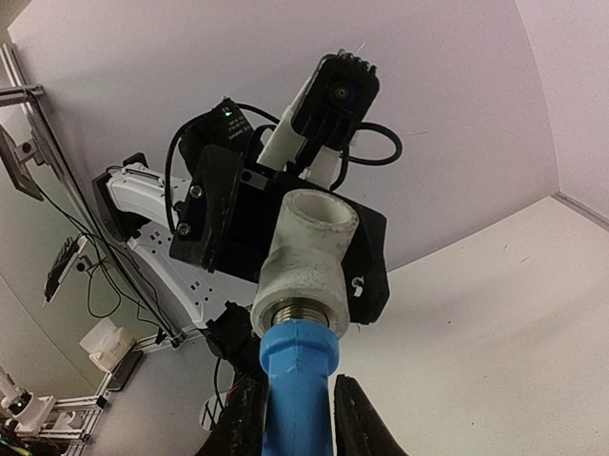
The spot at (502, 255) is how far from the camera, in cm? 56 cm
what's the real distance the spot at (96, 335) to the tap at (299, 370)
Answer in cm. 102 cm
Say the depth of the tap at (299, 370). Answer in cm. 9 cm
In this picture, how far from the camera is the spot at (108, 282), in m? 0.79 m
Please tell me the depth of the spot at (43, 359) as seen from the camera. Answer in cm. 142 cm
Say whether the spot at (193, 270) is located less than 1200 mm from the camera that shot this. yes
